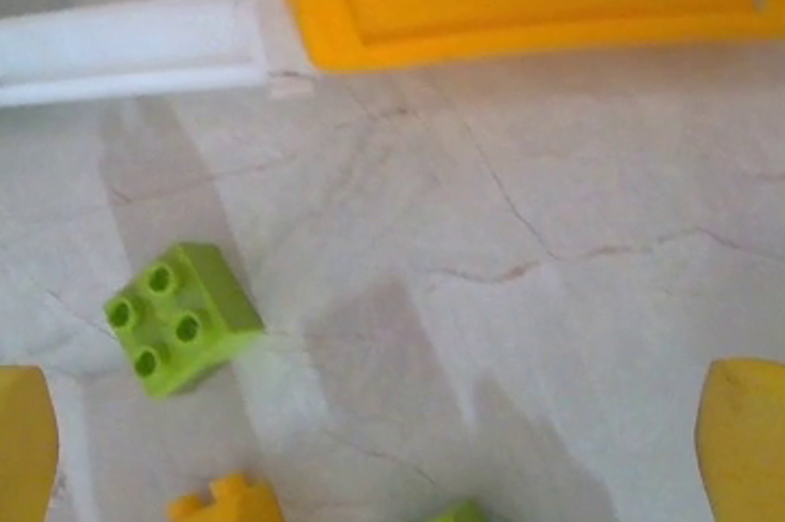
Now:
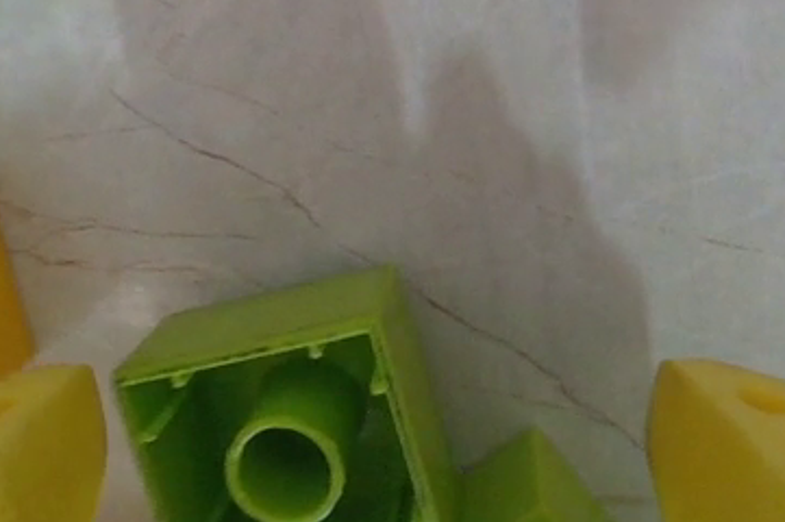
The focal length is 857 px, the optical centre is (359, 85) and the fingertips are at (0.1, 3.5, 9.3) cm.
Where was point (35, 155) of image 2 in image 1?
[293, 470]
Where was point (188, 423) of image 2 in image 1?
out of view
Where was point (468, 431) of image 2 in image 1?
out of view
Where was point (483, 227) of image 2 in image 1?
[516, 469]
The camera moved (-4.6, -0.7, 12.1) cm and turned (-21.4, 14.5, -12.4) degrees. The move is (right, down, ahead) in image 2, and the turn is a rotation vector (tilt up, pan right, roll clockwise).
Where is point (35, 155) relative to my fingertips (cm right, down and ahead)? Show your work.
In image 1: (293, 470)
Lens distortion: small
With the camera's turn undone = (293, 470) rotated by (21.4, -14.5, 12.4) degrees = (34, 94)
Disparity in y = 94 − 155 = -61 px
Pixels from centre = 94 − 85 = 9 px
Depth = (focal length × move down − pixels from centre × move ahead) ÷ disparity = (857 × (-0.7) − 9 × 12.1) ÷ (-61) = (-599.9 − 108.9) ÷ (-61) = -708.8 ÷ (-61) = 11.6 cm
Right of the camera = (x − centre x) × depth ÷ focal length = (35 − 359) × 11.6 ÷ 857 = -4.4 cm
Down from the camera = (y − centre y) × depth ÷ focal length = (155 − 85) × 11.6 ÷ 857 = 0.9 cm
From the fingertips = (right, down, depth) − fingertips = (-4.4, 0.9, 11.6) − (0.1, 3.5, 9.3) = (-4.5, -2.6, 2.3) cm
If I closed now, would that point be between the fingertips? no
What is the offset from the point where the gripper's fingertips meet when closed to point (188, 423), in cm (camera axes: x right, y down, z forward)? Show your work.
In image 1: out of view, so can't triangulate
Estimated depth ≈ 10.2 cm
Right of the camera = (x − centre x) × depth ÷ focal length = (188 − 359) × 10.2 ÷ 857 = -2.0 cm
Down from the camera = (y − centre y) × depth ÷ focal length = (423 − 85) × 10.2 ÷ 857 = 4.0 cm
From the fingertips = (right, down, depth) − fingertips = (-2.0, 4.0, 10.2) − (0.1, 3.5, 9.3) = (-2.1, 0.5, 0.9) cm
If I closed now, would that point be between the fingertips? maybe
